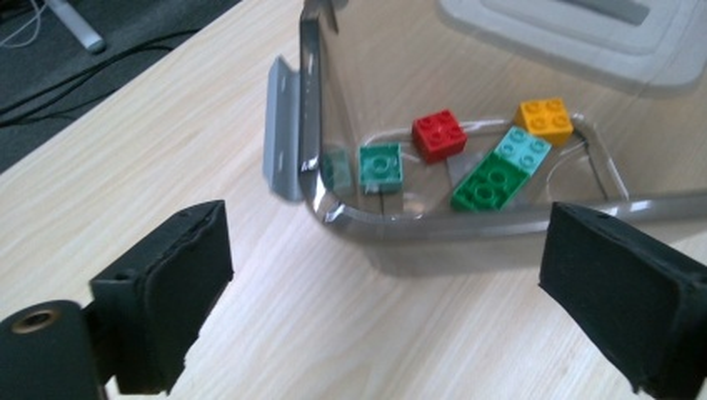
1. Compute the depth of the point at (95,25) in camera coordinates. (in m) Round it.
~1.43m.
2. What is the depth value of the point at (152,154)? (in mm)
~328mm.
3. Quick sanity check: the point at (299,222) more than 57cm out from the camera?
No.
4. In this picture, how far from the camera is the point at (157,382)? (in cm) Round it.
~7cm.
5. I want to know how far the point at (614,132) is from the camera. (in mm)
~293mm.
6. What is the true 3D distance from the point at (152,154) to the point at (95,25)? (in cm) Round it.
~154cm.
